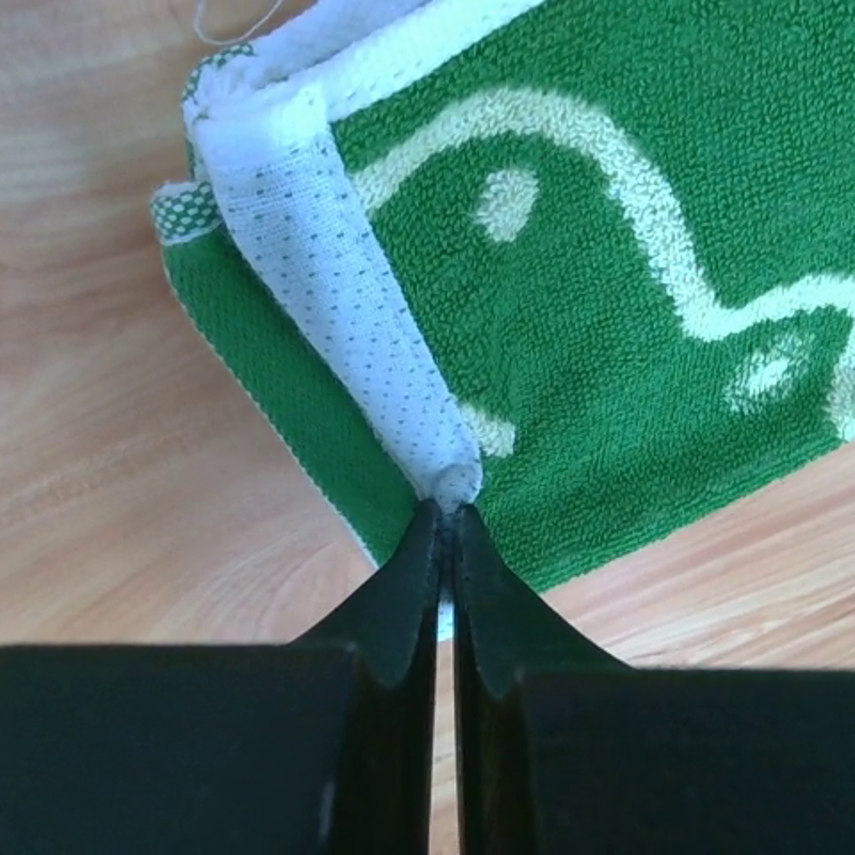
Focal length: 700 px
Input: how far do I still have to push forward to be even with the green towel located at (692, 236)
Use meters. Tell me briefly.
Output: Close to 0.033 meters.
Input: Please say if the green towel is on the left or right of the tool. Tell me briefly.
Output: Should be right.
